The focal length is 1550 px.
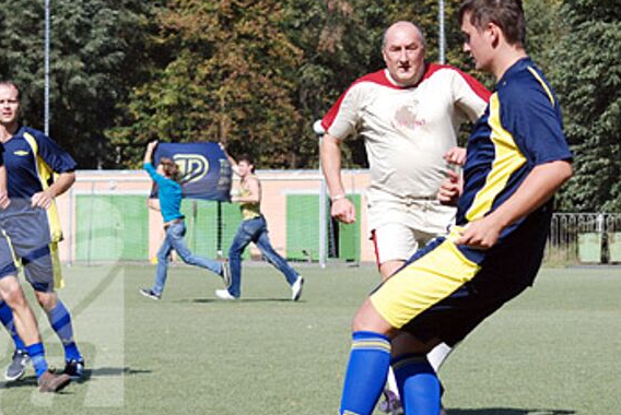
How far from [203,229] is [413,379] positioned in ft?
134

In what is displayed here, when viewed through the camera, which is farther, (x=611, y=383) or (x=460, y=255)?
(x=611, y=383)

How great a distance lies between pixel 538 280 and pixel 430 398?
26.4m

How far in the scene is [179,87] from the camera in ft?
199

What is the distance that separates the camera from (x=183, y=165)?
53.5 m

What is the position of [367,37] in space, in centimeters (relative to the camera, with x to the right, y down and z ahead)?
(229, -678, 6214)

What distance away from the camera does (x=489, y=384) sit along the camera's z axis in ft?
36.9

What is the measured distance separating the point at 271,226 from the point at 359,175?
318 cm

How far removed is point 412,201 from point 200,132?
170ft

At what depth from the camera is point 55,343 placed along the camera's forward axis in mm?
14918

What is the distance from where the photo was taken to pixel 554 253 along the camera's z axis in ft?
146

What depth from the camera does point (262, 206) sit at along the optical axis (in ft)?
156

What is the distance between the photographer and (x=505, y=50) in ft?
21.3

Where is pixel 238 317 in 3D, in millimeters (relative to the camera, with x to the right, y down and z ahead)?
(-886, 1360, 19183)

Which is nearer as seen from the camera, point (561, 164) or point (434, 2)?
point (561, 164)

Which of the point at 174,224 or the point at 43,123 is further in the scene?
the point at 43,123

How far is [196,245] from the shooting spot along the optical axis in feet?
156

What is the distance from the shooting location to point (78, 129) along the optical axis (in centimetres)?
5939

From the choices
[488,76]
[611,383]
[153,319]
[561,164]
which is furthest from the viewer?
[488,76]

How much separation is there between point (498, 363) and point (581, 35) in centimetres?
4142

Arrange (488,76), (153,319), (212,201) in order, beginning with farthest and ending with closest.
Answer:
(488,76) → (212,201) → (153,319)

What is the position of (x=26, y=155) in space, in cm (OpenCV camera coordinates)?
(-213, -39, 1160)

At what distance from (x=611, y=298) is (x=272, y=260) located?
5778 millimetres
